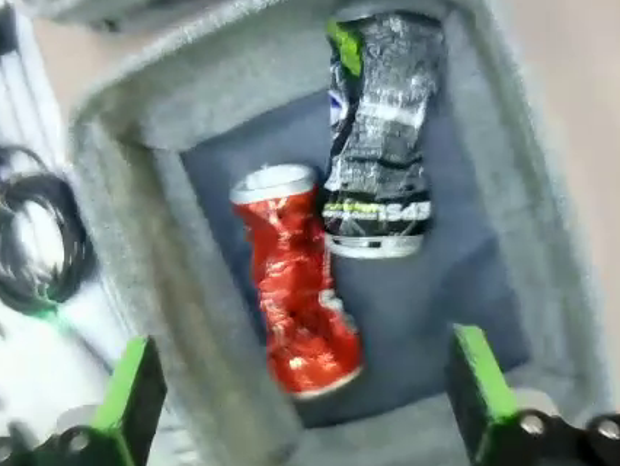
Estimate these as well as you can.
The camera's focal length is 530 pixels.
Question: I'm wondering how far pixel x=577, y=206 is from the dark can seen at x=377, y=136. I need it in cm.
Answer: Roughly 14 centimeters.

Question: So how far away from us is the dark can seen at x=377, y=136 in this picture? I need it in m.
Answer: Roughly 0.26 meters.

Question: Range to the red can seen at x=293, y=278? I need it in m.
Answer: Roughly 0.28 meters.

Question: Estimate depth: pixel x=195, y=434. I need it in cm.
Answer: Roughly 27 centimeters.

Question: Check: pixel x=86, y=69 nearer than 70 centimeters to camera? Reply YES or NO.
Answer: YES.

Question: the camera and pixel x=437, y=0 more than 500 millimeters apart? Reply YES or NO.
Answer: NO.

